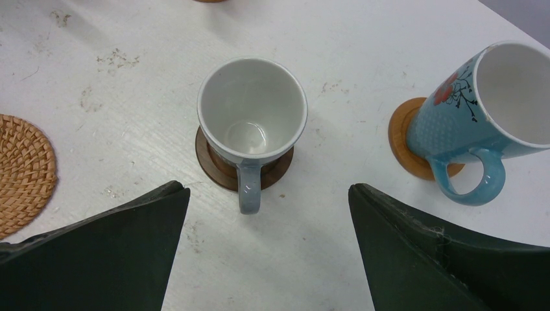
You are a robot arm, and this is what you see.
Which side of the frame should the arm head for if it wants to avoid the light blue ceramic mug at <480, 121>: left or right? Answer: left
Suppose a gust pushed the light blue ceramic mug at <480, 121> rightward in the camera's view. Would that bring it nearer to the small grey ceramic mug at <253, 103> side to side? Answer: no
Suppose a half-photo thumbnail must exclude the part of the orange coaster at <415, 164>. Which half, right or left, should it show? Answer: left
